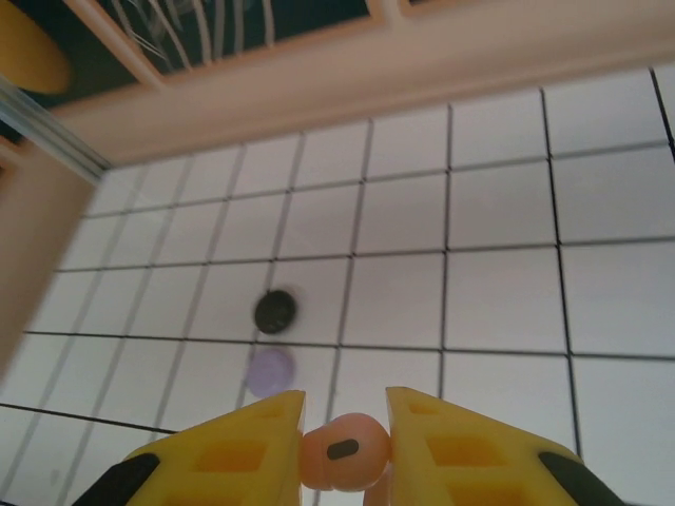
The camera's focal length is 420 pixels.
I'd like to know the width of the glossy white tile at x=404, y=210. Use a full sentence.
The glossy white tile at x=404, y=210 is roughly 9.1 cm across.
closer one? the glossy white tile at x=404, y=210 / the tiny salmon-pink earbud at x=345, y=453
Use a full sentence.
Measured from the camera, the closer of the glossy white tile at x=404, y=210 and the tiny salmon-pink earbud at x=345, y=453 is the tiny salmon-pink earbud.
